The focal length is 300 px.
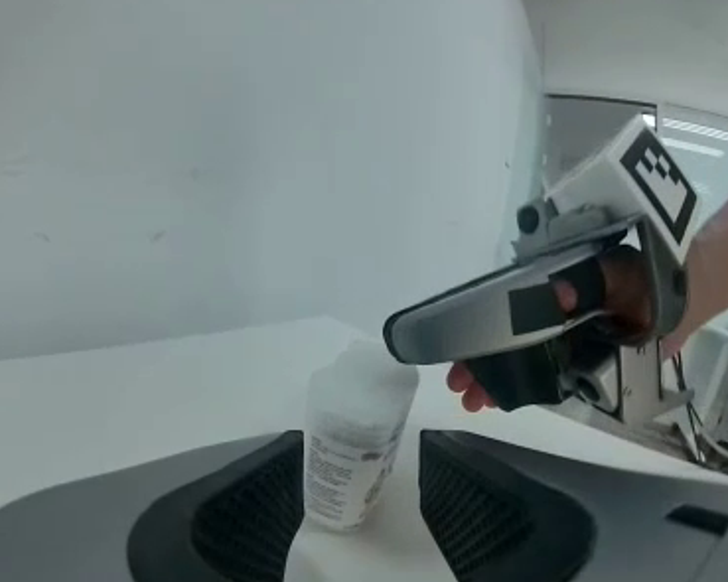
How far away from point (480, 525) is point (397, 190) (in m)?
0.696

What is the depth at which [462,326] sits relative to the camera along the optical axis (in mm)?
125

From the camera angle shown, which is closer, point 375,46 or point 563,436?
point 563,436

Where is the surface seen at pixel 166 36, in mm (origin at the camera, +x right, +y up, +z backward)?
(-231, 299, -245)

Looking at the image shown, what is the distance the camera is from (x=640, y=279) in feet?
0.378

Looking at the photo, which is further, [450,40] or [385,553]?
[450,40]

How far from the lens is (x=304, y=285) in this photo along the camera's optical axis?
1.724 ft

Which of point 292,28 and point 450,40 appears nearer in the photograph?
point 292,28

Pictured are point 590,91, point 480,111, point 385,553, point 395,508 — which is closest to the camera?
point 385,553

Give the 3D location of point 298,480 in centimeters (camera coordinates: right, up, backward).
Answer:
(-2.2, -6.5, -9.1)

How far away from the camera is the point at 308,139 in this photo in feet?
1.486

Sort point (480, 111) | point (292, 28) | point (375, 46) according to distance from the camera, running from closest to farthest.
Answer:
point (292, 28) → point (375, 46) → point (480, 111)

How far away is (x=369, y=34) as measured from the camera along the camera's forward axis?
48.6 centimetres

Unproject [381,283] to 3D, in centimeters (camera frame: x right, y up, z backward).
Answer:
(4.3, 1.9, -72.4)

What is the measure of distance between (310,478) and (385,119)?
661 millimetres

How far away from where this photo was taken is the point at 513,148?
1.506m

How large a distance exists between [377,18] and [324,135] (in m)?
0.312

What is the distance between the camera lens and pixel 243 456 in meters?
0.074

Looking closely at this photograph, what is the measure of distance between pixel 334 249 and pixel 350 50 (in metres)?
0.383

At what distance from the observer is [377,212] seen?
64.6cm

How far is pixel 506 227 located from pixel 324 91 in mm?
1496

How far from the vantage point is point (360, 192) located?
58.5cm

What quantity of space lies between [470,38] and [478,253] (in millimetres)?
883
